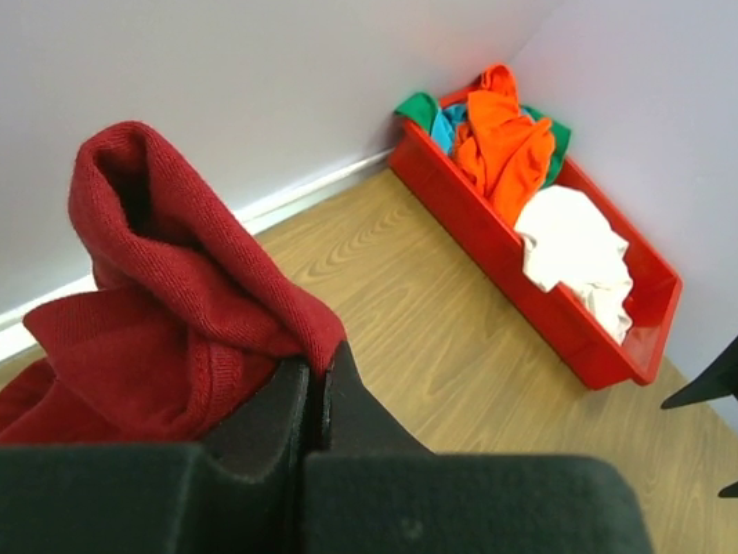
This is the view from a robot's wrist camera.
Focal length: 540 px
Which is closer to where the photo was taken from, the shirt @ 169,310 or point 284,195? Answer in a sentence.
That would be the shirt @ 169,310.

Report the depth value at point 669,528. Roughly is fine. Tell me briefly.
Around 650 mm.

what depth is point 427,28 at
Roughly is fine. Tell me briefly.
Looks like 519 mm.

distance the shirt @ 169,310 and point 669,528
Roughly is fine. Tell me briefly.
Close to 724 mm.

the depth at point 478,174? Roughly is fine. Answer in a sentence.
It's 673 mm away.

How far away from the viewer does point 455,438 sit? Roughly is fine. Answer in a sentence.
The camera is 543 mm from point 455,438.

Say the depth of point 13,358. Roughly is fine. Tell me briefly.
Estimated at 365 mm.

What's the z-distance of point 90,108 from the camera? Roughly is fine. Tell me briefly.
Estimated at 279 mm.

